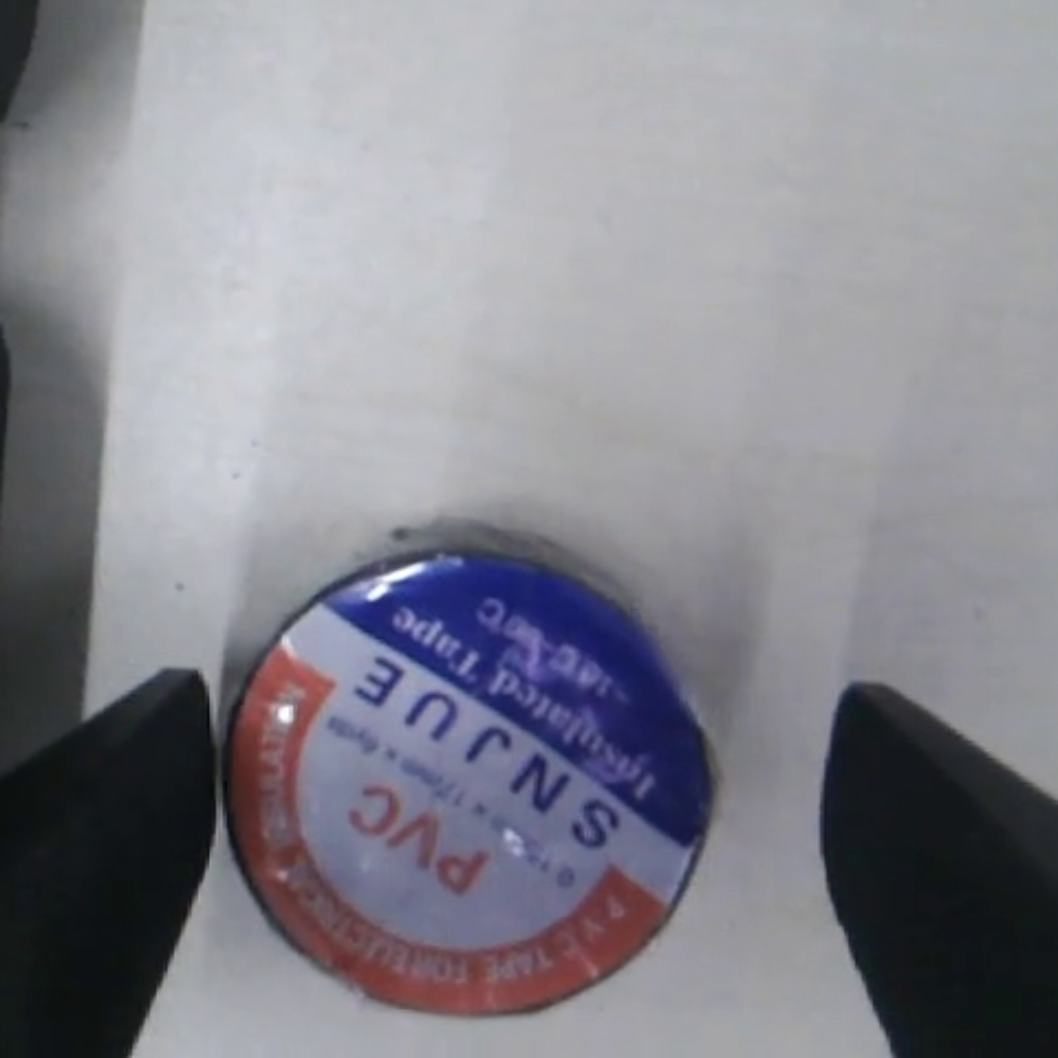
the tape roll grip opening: 0.05 metres
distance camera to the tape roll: 0.12 metres
